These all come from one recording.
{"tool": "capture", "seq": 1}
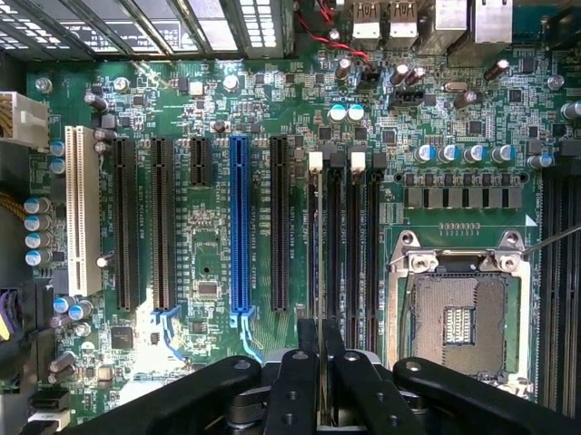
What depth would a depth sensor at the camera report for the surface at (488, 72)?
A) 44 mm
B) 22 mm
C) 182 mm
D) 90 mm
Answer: C) 182 mm
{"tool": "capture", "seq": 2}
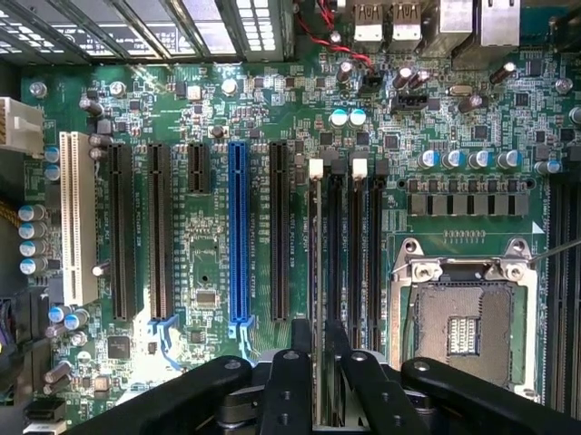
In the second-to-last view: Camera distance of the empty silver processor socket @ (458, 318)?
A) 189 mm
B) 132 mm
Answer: A) 189 mm
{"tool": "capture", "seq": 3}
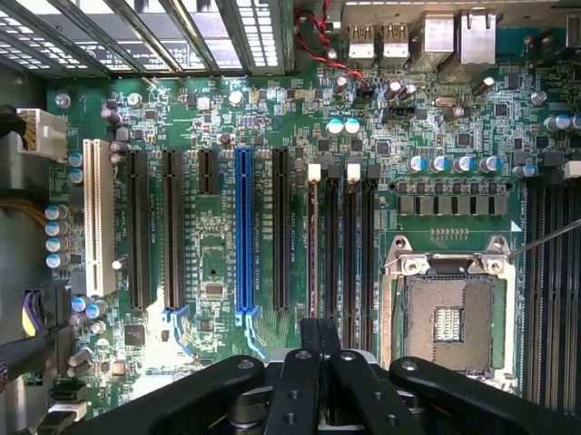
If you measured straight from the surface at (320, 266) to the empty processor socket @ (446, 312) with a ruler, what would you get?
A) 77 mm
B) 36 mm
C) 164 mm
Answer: A) 77 mm
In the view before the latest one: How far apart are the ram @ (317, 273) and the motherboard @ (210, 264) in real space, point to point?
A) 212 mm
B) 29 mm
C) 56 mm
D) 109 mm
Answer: C) 56 mm
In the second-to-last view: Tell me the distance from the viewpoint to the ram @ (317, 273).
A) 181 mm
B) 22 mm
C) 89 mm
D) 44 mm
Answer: A) 181 mm
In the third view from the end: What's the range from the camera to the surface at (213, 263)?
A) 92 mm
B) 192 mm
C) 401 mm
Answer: B) 192 mm
